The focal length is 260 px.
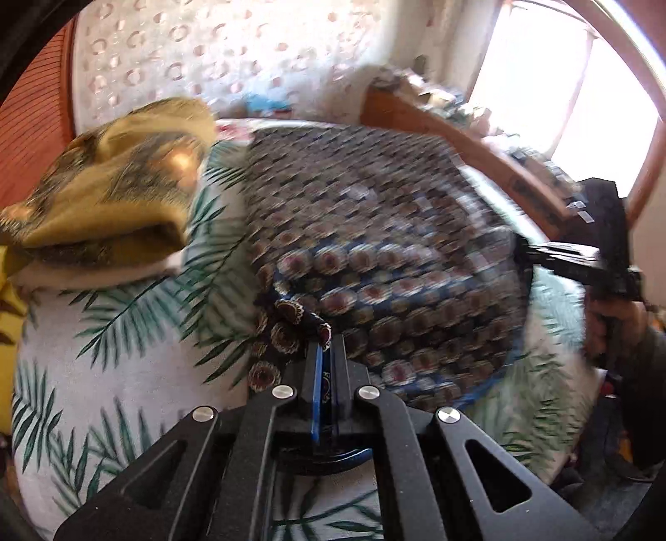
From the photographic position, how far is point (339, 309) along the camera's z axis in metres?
0.127

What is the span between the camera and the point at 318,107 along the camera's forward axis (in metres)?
1.760

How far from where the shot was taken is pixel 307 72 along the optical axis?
4.890ft

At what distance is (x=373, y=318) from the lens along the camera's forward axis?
13.0cm

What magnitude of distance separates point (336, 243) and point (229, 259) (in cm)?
7.1

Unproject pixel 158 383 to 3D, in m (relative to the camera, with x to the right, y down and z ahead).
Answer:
(-0.083, 0.052, 0.100)

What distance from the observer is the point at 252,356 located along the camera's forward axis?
123mm

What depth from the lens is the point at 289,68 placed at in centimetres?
142.7

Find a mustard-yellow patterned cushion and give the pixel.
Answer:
[108, 187]

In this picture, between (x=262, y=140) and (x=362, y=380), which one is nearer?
(x=362, y=380)

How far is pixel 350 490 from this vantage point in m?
0.087

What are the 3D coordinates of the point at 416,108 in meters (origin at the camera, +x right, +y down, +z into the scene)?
(0.634, -1.200, 1.430)

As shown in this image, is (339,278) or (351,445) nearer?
(351,445)

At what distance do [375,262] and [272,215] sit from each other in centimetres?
7.8

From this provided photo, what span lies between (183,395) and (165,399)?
1.0cm

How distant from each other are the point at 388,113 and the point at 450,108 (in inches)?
19.77

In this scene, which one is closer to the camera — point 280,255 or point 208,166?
point 280,255

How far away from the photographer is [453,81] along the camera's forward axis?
1407 millimetres
